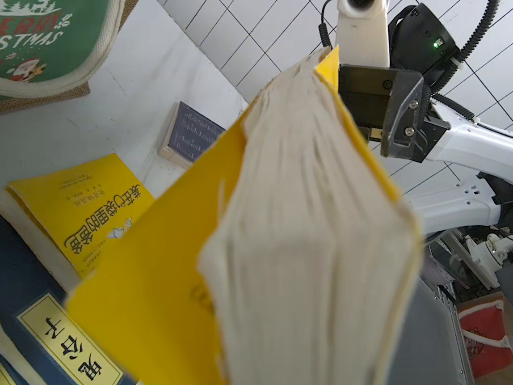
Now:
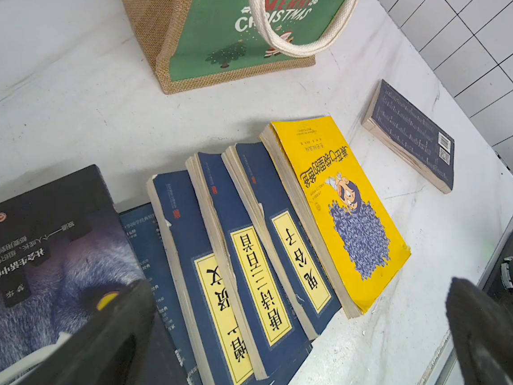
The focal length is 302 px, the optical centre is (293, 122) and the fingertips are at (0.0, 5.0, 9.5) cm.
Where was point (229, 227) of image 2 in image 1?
out of view
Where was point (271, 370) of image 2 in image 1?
out of view
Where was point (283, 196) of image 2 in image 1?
[41, 276]
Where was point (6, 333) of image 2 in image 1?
out of view
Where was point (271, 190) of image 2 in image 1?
[16, 276]
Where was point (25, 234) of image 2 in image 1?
out of view
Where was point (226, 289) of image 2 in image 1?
out of view
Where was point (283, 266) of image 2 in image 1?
[40, 372]
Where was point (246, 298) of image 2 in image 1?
out of view
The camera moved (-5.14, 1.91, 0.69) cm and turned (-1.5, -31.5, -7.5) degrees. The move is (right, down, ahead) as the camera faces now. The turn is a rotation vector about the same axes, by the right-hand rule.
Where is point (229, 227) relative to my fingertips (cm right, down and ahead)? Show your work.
Match in image 1: out of view, so can't triangulate
Depth ≈ 27.5 cm
Right of the camera ≈ -5.9 cm
Down from the camera ≈ 9.0 cm
Offset = (right, down, depth) - fingertips = (-5.9, 9.0, 27.5) - (0.0, 5.0, 9.5) = (-5.9, 4.0, 18.0) cm
Between the fingers? no
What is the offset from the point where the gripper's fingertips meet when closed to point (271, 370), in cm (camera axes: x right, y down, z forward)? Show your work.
Match in image 1: out of view, so can't triangulate
Depth ≈ 23.2 cm
Right of the camera ≈ -1.8 cm
Down from the camera ≈ 17.9 cm
Offset = (right, down, depth) - fingertips = (-1.8, 17.9, 23.2) - (0.0, 5.0, 9.5) = (-1.8, 12.9, 13.7) cm
Between the fingers? no
